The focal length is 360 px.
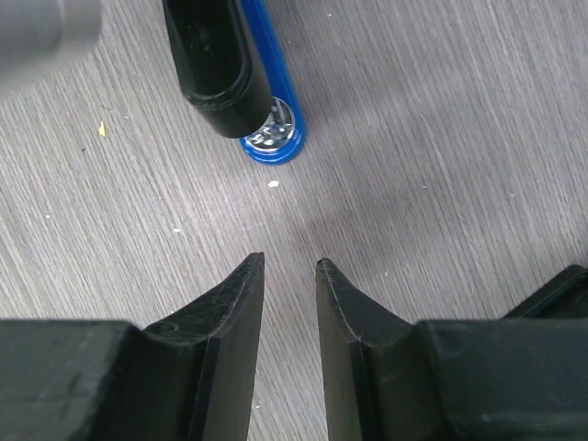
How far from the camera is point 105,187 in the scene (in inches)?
8.15

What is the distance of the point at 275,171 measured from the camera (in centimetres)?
20.2

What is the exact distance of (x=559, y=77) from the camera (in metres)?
0.191

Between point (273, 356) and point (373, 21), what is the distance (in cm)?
19.7

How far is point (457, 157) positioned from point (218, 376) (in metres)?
0.180

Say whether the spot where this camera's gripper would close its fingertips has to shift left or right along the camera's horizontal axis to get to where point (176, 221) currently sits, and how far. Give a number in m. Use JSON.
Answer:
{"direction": "left", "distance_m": 0.066}

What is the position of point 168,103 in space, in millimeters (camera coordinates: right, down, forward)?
(-71, -66, 201)

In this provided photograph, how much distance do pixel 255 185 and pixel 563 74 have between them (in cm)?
17.6

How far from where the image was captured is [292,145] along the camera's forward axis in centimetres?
19.1

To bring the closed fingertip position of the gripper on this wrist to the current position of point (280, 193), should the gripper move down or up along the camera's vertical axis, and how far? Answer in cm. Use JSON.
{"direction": "up", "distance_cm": 3.3}

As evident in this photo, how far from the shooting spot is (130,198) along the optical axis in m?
0.207

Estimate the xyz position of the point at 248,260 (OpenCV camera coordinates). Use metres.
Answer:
(-0.018, 0.015, 0.137)

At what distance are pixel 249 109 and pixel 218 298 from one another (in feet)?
0.218

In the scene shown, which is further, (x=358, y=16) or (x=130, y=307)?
(x=130, y=307)

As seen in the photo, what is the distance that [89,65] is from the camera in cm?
20.1

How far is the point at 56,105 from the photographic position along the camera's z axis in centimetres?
20.4

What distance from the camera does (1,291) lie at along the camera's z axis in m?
0.216

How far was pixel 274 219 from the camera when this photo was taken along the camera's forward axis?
0.672ft

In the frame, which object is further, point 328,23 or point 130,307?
point 130,307

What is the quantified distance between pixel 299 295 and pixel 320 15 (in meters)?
0.155

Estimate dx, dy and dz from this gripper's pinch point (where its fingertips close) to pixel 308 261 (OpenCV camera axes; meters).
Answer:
(0.010, 0.006, 0.057)

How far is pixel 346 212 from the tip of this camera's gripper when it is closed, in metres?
0.066

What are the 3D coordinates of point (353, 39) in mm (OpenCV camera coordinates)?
(31, -98, 193)

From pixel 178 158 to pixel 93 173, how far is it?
5.1 centimetres
